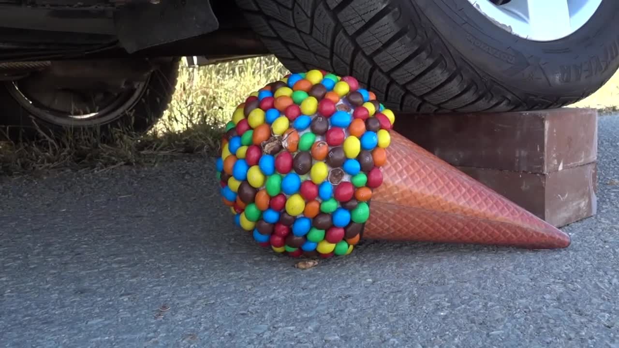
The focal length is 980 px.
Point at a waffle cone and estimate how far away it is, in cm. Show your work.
Location: (448, 205)
Opposite edges: (381, 185), (568, 242)
Size in pixels = √((568 - 381)² + (242 - 185)²) = 195 px
Physical size ≈ 16.8 cm
Distance = focal length · physical size / size in pixels = 980 · 16.8 / 195 = 84.4 cm
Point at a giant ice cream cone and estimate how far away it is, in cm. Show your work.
Location: (353, 176)
Opposite edges: (224, 139), (568, 241)
Size in pixels = √((568 - 224)² + (241 - 139)²) = 359 px
Physical size ≈ 29.5 cm
Distance = focal length · physical size / size in pixels = 980 · 29.5 / 359 = 80.5 cm
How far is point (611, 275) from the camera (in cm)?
78.4
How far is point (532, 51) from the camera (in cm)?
89.0
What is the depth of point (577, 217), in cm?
93.5
